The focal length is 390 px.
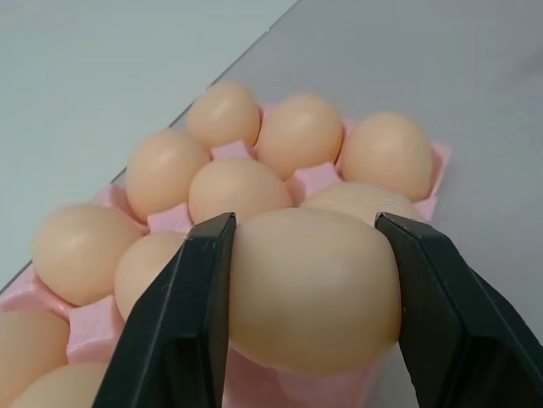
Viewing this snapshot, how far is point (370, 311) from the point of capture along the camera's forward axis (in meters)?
0.081

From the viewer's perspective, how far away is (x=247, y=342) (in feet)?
0.276

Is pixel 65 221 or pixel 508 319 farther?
pixel 65 221

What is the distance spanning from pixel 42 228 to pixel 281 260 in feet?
0.344

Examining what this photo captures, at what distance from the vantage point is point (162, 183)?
0.159 meters

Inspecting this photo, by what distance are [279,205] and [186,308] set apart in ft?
0.282

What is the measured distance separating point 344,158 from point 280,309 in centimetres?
9.8

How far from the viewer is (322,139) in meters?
0.170

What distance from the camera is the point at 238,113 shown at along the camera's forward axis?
0.622 feet

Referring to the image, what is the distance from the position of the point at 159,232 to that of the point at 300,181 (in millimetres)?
60

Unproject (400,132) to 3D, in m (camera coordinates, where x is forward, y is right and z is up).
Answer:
(0.159, 0.053, 0.029)

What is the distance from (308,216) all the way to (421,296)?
3.2cm

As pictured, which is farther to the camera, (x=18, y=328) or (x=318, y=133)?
(x=318, y=133)

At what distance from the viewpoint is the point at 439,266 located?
0.072 m

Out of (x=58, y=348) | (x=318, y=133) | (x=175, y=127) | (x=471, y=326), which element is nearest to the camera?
(x=471, y=326)

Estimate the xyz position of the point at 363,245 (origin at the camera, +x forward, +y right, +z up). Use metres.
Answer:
(0.087, 0.020, -0.009)

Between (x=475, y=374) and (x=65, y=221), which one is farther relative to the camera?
(x=65, y=221)

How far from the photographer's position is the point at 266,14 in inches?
13.35

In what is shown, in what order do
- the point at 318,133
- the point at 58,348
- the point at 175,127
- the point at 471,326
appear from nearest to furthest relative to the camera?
the point at 471,326, the point at 58,348, the point at 318,133, the point at 175,127

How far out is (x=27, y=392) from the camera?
104 mm

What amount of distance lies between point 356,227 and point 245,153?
9.3 cm

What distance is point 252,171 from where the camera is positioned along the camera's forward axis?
5.95 inches

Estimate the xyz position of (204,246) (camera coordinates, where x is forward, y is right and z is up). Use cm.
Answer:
(7.7, -1.3, -0.8)
